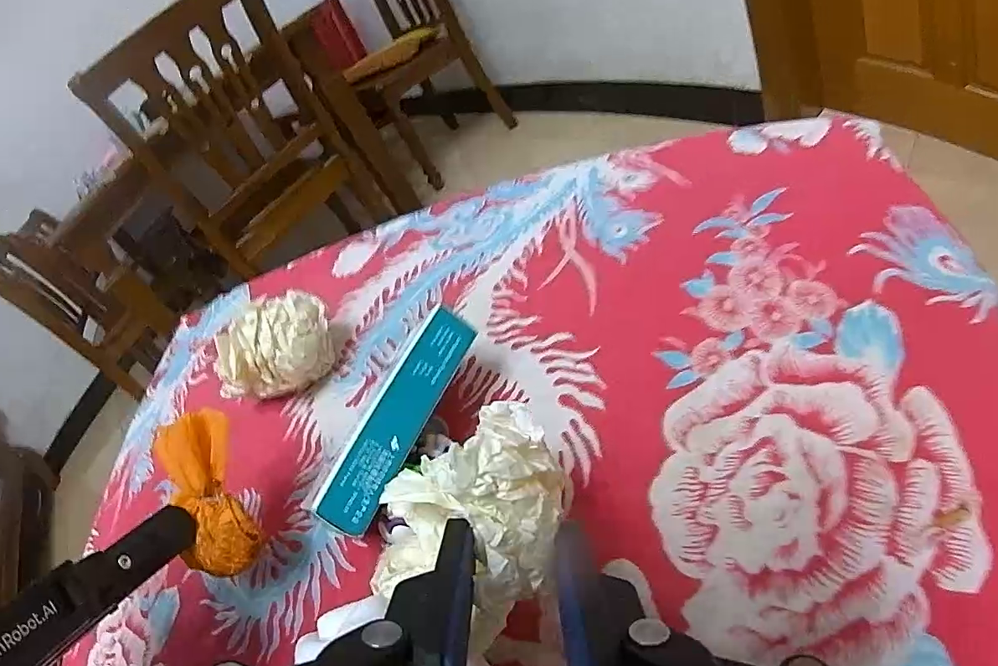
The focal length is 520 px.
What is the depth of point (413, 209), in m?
1.393
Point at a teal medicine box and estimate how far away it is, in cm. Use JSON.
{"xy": [427, 361], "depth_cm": 18.4}
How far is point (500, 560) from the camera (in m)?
0.118
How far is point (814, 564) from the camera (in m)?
0.127
